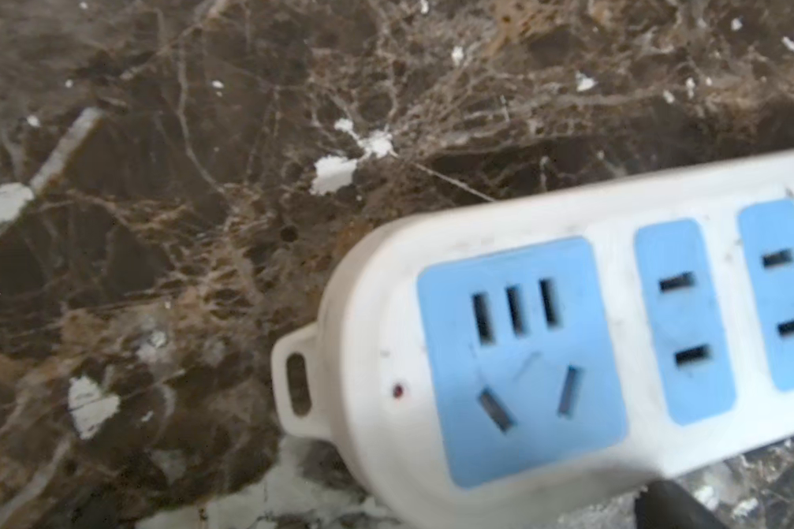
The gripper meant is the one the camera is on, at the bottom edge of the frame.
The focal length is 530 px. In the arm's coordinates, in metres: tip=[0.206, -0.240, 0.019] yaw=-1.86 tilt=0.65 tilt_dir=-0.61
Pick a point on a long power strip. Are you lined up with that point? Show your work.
Long power strip: pixel (550, 349)
Where the gripper would land if lowered straight down: (351, 491)
Offset right in the image ≈ 0.029 m
Offset up in the image ≈ 0.028 m
Image right, in the arm's axes = (cos(yaw), sin(yaw)) = (cos(-1.86), sin(-1.86)) = (-0.285, -0.958)
Image up, in the arm's axes = (-sin(yaw), cos(yaw)) = (0.958, -0.285)
Move = offset right × image right + offset up × image up = 0.029 × (-0.285, -0.958) + 0.028 × (0.958, -0.285) = (0.019, -0.036) m
Goal = tip + move = (0.206, -0.240) + (0.019, -0.036) = (0.225, -0.276) m
Distance to move = √(0.019² + (-0.036)²) = 0.041 m
Lined up (within 0.02 m)? 0.041 ≥ 0.02, so no
